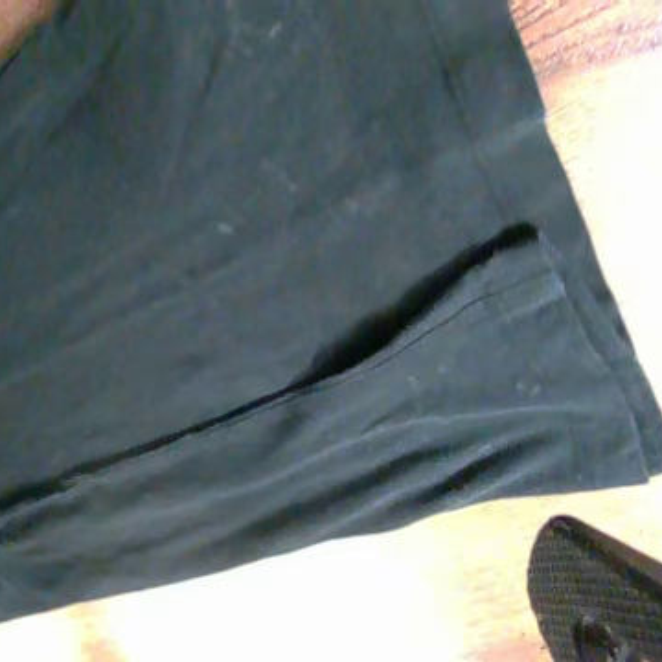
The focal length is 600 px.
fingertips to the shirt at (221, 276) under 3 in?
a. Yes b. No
b
